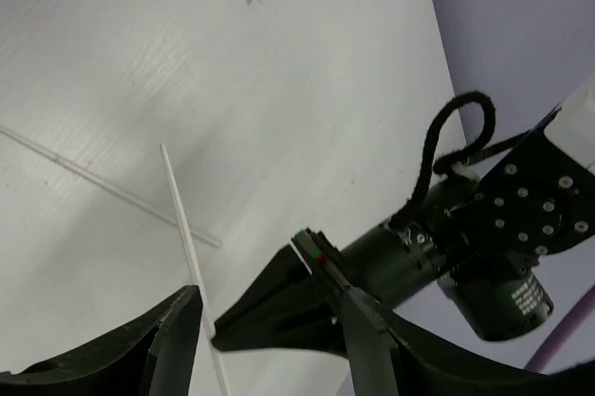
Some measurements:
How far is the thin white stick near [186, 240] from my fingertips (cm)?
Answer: 25.9 centimetres.
